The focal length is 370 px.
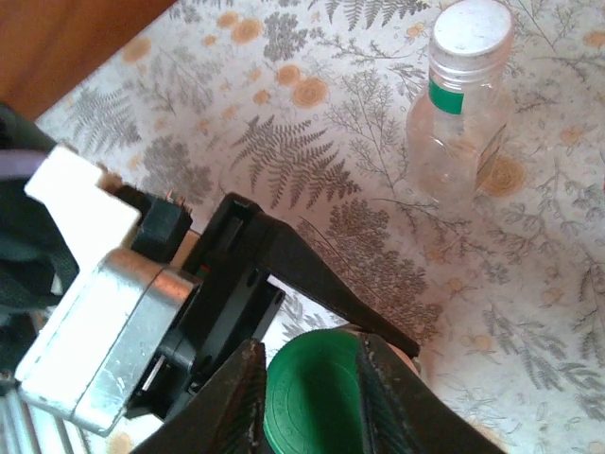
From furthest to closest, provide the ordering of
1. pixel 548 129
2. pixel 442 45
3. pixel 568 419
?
pixel 548 129
pixel 568 419
pixel 442 45

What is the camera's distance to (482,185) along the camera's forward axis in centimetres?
31.7

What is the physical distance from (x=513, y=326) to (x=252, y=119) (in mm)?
325

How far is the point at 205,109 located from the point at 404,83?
0.23m

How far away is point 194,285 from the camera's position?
3.76 inches

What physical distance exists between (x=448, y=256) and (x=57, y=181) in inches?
11.05

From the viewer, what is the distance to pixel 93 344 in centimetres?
8.5

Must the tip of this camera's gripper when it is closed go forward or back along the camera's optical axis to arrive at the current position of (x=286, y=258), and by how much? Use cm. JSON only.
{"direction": "forward", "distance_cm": 5.1}

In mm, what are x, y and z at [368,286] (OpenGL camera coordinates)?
(55, -47, -315)

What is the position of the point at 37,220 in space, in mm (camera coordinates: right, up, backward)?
(-111, 4, -152)

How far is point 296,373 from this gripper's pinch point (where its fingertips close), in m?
0.01

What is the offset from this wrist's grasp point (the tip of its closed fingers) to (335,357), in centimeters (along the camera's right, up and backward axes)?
(0.7, -0.5, -1.1)

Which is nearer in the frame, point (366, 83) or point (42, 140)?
point (42, 140)

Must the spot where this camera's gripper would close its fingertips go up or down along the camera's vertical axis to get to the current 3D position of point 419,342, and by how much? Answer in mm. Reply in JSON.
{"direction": "down", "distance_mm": 56}

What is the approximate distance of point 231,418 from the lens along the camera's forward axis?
68 millimetres

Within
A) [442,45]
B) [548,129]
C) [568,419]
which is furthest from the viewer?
[548,129]

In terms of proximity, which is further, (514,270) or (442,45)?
(514,270)

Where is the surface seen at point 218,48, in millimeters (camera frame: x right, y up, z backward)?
(-111, 236, -476)

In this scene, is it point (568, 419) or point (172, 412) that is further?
point (568, 419)

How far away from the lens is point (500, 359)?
26.9 cm

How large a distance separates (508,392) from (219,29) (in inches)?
20.33

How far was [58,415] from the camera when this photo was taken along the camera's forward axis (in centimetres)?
8.4

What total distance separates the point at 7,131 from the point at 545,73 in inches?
15.97

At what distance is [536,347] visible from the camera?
26.5 cm

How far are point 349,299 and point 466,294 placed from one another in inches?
7.20

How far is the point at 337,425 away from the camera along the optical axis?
0.10 m

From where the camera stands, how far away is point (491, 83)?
20.1 centimetres
